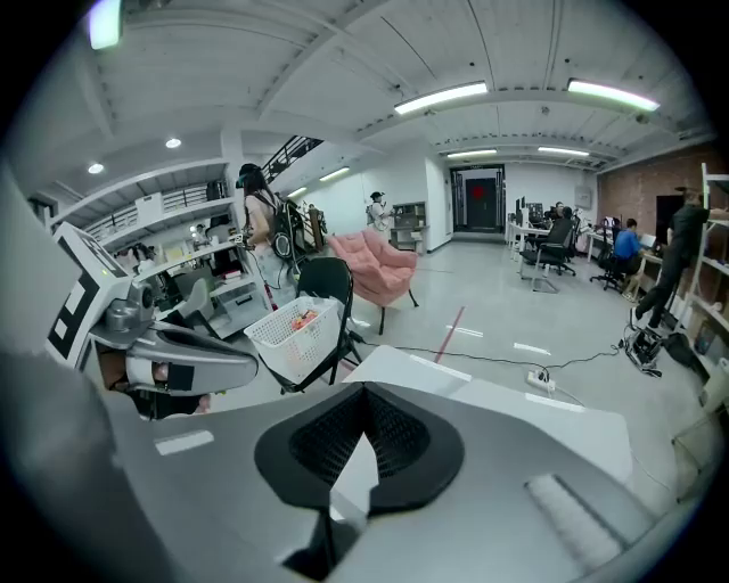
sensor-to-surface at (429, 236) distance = 3.88 metres
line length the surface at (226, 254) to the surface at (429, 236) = 4.06 metres
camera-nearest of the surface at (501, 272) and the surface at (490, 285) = the surface at (490, 285)
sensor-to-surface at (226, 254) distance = 1.92 metres
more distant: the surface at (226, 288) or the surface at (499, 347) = the surface at (226, 288)
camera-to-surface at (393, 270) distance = 1.63 metres
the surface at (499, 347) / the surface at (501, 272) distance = 1.96 metres
